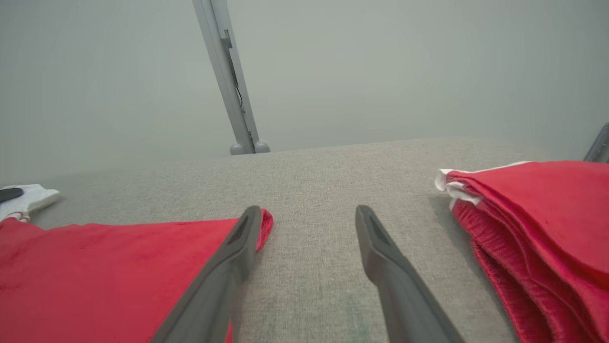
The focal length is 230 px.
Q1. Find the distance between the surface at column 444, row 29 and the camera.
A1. That's 0.487 meters.

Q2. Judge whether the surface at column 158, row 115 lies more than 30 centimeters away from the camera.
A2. yes

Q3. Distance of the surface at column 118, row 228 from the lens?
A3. Somewhere near 0.209 meters.

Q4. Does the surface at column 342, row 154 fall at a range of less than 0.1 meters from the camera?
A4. no

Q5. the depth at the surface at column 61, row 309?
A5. It's 0.147 meters away.

